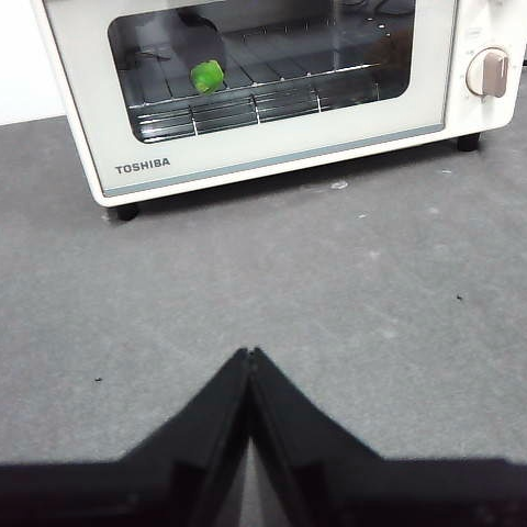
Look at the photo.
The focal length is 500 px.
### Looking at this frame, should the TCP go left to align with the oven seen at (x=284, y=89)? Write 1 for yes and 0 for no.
0

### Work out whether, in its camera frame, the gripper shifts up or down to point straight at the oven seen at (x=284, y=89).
up

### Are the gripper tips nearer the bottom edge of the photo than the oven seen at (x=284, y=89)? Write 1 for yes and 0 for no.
1

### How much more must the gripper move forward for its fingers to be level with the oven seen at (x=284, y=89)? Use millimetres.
305 millimeters

